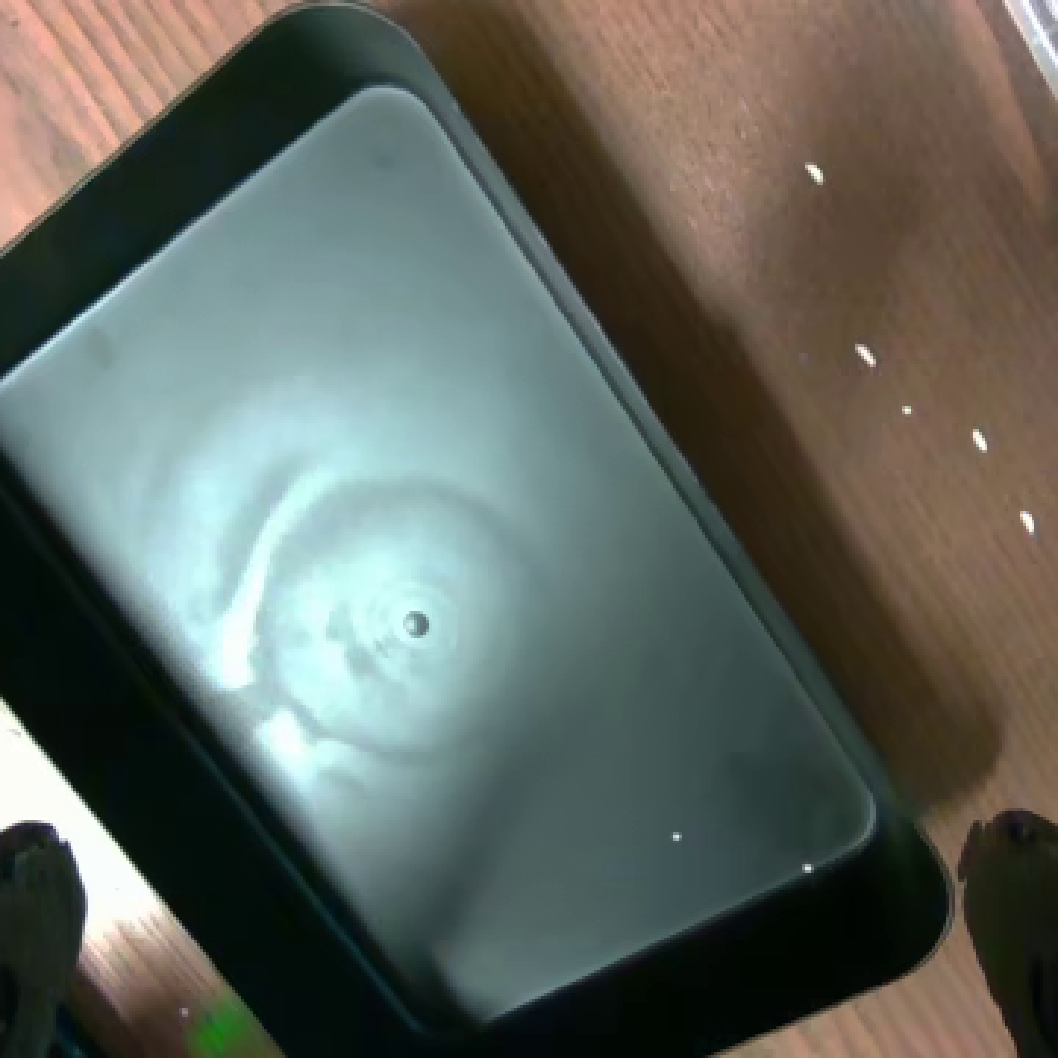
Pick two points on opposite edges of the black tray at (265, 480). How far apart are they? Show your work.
Physical span ≈ 18.6 cm
Edge pixels: (99, 811), (670, 444)
Span in the image = √((670 - 99)² + (811 - 444)²) = 679 px
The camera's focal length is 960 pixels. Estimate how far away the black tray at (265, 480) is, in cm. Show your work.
Depth = focal length × physical span / span in the image = 960 × 18.6 / 679 = 26.3 cm
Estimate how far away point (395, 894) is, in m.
0.30
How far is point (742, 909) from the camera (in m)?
0.28
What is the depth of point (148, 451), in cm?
27.3
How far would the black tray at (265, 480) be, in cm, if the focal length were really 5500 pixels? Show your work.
Depth = focal length × physical span / span in the image = 5500 × 18.6 / 679 = 150.7 cm
